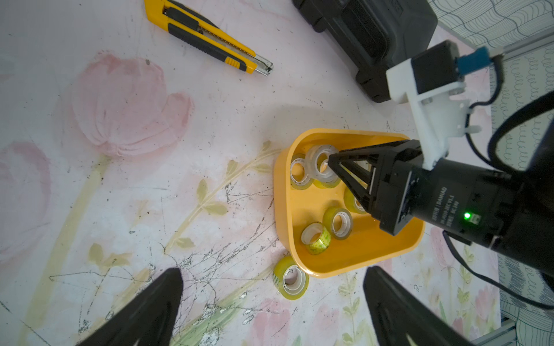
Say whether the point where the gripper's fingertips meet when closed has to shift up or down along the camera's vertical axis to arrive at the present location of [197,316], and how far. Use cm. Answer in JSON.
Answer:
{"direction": "down", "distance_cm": 11.0}

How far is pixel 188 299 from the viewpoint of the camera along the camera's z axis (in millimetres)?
222

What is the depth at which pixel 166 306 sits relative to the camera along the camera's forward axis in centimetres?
8.3

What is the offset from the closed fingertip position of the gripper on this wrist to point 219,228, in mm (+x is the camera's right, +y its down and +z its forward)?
(-67, 19, 145)

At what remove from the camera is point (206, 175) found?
9.38 inches

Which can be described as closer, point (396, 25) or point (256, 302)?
point (256, 302)

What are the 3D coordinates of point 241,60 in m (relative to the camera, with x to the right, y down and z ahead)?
(-0.041, -0.130, 0.248)

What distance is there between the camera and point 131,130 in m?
0.211

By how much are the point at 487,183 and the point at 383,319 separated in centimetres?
15.0

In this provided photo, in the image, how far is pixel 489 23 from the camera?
484mm

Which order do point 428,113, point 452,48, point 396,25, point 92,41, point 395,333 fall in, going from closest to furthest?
point 395,333 < point 452,48 < point 428,113 < point 92,41 < point 396,25

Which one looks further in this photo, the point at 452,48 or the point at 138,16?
the point at 138,16

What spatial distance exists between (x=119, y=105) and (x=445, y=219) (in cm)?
33.3

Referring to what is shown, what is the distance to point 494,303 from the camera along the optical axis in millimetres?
488

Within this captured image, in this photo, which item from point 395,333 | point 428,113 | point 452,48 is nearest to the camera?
point 395,333

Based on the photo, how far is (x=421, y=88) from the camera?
16.3 centimetres

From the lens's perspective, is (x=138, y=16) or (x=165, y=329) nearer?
(x=165, y=329)

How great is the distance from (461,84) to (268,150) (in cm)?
20.0

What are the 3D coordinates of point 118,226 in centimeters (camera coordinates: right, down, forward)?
(-16.1, 5.6, 20.1)

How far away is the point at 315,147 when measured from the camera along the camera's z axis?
0.860 feet

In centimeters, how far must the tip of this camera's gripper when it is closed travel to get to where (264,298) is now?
19.5

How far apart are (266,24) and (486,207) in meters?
0.316

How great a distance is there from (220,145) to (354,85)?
0.844ft

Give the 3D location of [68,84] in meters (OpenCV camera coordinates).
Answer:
(-0.205, -0.079, 0.193)

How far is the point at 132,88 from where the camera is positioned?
0.702 feet

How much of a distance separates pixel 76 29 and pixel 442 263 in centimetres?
68.2

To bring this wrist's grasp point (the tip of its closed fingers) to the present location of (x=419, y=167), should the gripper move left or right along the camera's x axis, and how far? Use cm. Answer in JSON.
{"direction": "right", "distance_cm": 13.6}
